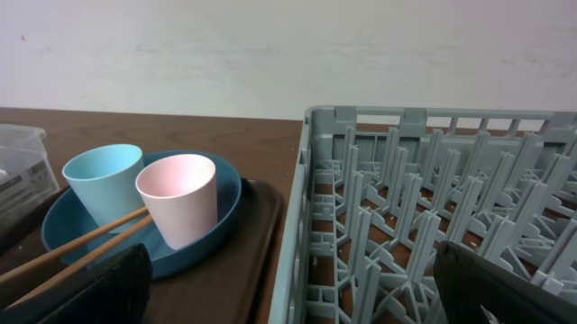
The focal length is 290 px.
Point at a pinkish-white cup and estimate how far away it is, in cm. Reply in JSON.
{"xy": [177, 180], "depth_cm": 31.2}
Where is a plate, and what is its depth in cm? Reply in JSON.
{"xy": [68, 221], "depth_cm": 30.9}
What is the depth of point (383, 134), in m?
0.400
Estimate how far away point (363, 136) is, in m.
0.405
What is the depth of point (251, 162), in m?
0.467
